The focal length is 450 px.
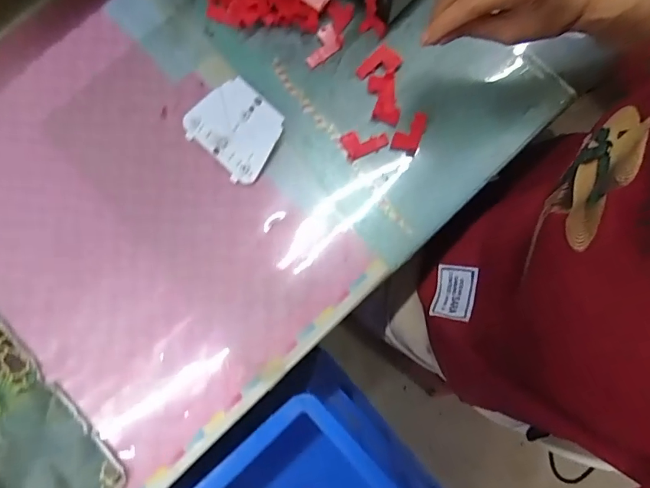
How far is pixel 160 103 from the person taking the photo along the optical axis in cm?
40.0

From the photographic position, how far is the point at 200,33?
41.1 cm

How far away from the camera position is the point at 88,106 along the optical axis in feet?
1.32

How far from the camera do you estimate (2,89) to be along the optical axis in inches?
15.78

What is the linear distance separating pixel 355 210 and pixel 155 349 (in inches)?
7.86

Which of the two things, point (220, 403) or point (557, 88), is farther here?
point (557, 88)

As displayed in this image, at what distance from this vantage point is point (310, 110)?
1.300ft

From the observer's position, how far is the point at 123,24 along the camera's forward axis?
410mm

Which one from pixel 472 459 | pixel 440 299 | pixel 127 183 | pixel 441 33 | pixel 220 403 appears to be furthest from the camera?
pixel 472 459

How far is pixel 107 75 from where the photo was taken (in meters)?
0.40

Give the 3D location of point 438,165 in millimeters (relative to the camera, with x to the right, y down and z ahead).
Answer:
(98, -68, 386)

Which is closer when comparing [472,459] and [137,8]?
[137,8]

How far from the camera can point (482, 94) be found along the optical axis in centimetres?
40.1

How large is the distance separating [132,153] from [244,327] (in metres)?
0.18

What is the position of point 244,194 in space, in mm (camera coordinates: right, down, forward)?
(-69, -42, 384)

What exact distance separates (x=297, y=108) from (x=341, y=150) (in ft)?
0.18

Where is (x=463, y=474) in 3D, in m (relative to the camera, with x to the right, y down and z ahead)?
(0.324, 0.540, 1.051)

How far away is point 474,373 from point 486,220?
0.512 feet

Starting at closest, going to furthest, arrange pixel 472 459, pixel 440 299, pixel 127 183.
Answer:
pixel 127 183 < pixel 440 299 < pixel 472 459

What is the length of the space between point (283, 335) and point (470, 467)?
0.92 metres

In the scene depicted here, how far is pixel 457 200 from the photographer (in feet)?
1.26

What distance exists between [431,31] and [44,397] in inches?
15.84

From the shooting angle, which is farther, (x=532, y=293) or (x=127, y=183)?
(x=127, y=183)
